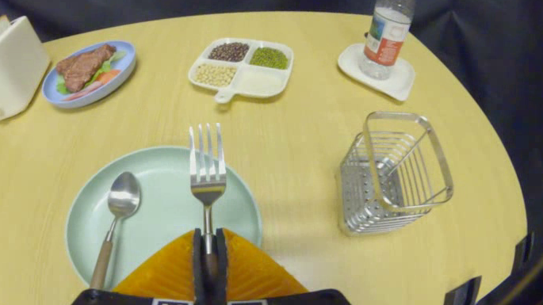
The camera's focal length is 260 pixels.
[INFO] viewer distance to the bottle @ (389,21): 0.30 m
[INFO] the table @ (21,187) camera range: 0.23 m
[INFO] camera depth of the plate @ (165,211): 0.24 m
